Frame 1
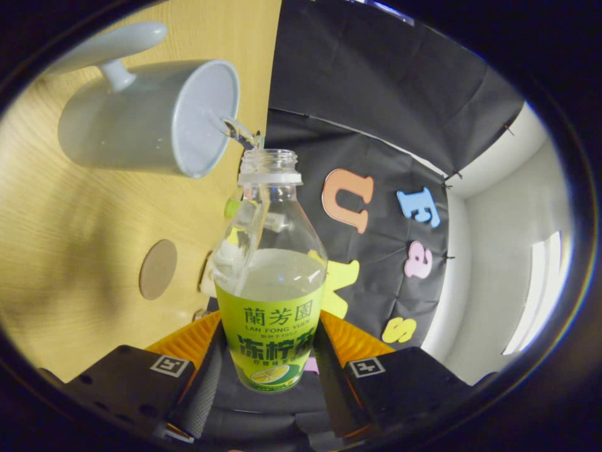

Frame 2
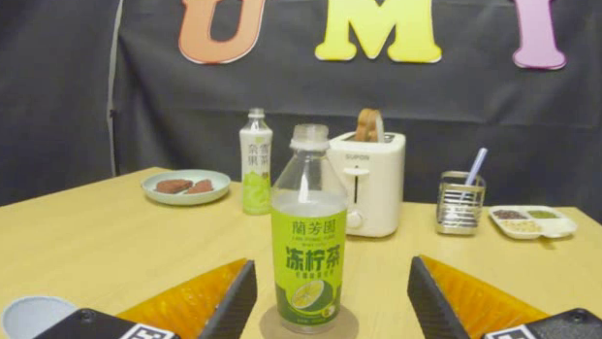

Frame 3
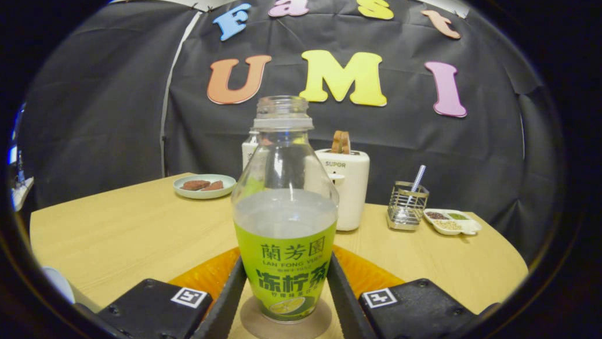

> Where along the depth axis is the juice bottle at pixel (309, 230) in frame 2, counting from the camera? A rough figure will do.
roughly 22 cm
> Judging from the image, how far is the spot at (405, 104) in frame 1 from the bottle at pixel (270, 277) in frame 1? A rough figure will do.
roughly 121 cm
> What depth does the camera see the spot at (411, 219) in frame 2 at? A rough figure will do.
roughly 52 cm
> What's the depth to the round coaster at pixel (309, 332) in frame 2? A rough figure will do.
roughly 24 cm
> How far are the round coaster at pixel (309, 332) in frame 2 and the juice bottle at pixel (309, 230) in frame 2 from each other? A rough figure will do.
roughly 12 cm
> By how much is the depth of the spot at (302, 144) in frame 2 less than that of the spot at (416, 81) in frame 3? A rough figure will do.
29 cm
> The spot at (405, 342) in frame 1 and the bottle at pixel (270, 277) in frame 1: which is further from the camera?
the spot at (405, 342) in frame 1
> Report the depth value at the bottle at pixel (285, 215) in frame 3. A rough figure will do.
roughly 9 cm
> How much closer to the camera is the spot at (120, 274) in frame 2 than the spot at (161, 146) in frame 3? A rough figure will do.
55 cm
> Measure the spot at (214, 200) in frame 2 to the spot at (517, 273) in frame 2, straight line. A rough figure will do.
roughly 53 cm
